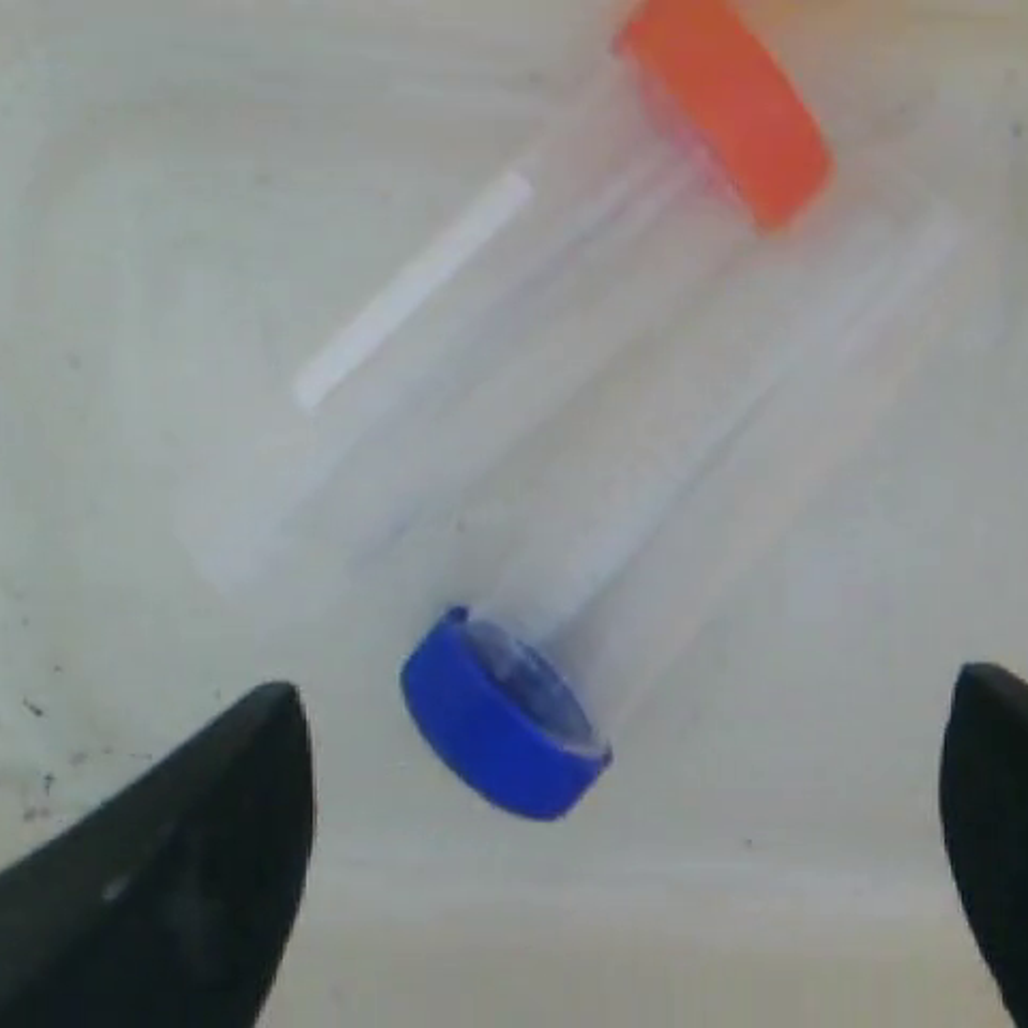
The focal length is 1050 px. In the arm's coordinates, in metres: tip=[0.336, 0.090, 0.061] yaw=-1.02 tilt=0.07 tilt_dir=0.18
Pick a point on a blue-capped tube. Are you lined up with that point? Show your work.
Blue-capped tube: pixel (656, 557)
Where the gripper would land: (612, 561)
Gap right in the picture ≈ 0.007 m
Gap up in the picture ≈ 0.000 m
Picture right, in the arm's axes = (cos(yaw), sin(yaw)) = (cos(-1.02), sin(-1.02)) = (0.523, -0.852)
Picture up, in the arm's axes = (-sin(yaw), cos(yaw)) = (0.852, 0.523)
Move = gap right · picture right + gap up · picture up = 0.007 · (0.523, -0.852) + 0.000 · (0.852, 0.523) = (0.004, -0.006) m
Target = tip + move = (0.336, 0.090) + (0.004, -0.006) = (0.340, 0.084) m
Length of the move = √(0.004² + (-0.006)²) = 0.007 m
Lined up (within 0.02 m)? 0.007 < 0.02, so yes
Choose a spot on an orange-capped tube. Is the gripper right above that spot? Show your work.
Orange-capped tube: pixel (590, 236)
Where the gripper would land: (612, 561)
Gap right in the picture ≈ -0.004 m
Gap up in the picture ≈ 0.052 m
Picture right, in the arm's axes = (cos(yaw), sin(yaw)) = (cos(-1.02), sin(-1.02)) = (0.523, -0.852)
Picture up, in the arm's axes = (-sin(yaw), cos(yaw)) = (0.852, 0.523)
Move = gap right · picture right + gap up · picture up = -0.004 · (0.523, -0.852) + 0.052 · (0.852, 0.523) = (0.042, 0.031) m
Target = tip + move = (0.336, 0.090) + (0.042, 0.031) = (0.378, 0.121) m
Length of the move = √(0.042² + 0.031²) = 0.052 m
Lined up (within 0.02 m)? 0.052 ≥ 0.02, so no
